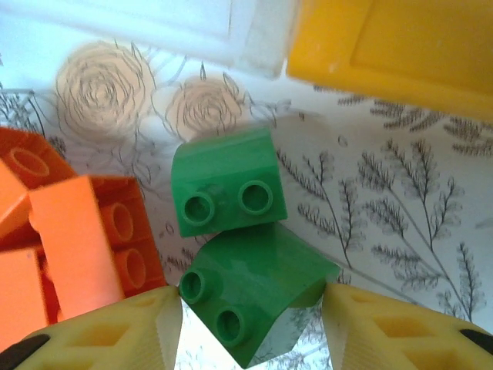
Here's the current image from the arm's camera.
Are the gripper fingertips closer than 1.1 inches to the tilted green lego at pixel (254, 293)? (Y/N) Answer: Y.
